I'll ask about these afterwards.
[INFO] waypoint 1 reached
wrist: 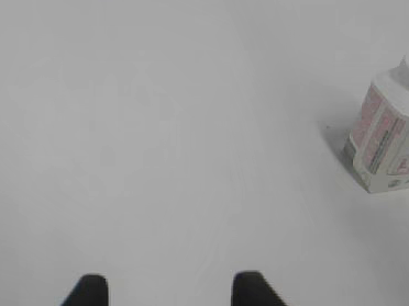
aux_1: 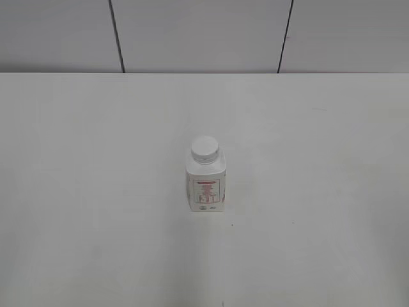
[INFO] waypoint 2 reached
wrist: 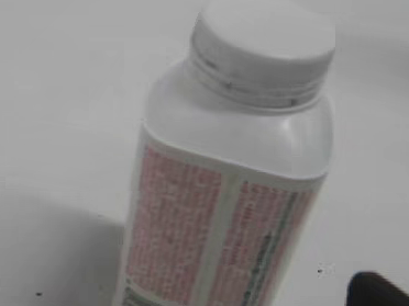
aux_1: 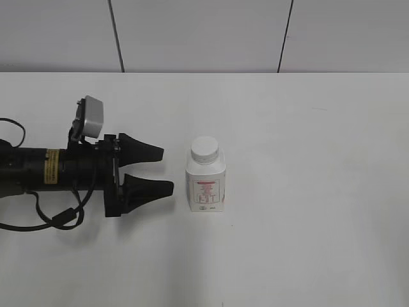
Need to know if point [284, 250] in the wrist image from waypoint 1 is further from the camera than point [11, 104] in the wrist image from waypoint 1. No
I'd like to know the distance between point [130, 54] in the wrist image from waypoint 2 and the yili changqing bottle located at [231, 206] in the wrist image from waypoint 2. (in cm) 24.6
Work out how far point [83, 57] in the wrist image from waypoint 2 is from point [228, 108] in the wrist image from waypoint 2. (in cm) 23.6
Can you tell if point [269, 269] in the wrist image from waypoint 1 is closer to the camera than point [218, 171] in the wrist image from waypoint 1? Yes
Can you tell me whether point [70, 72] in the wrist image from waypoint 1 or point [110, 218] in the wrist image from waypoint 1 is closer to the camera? point [110, 218] in the wrist image from waypoint 1
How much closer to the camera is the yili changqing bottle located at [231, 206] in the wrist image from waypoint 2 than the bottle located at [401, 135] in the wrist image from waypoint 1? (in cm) 21.3
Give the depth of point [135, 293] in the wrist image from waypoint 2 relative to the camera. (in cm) 18.4
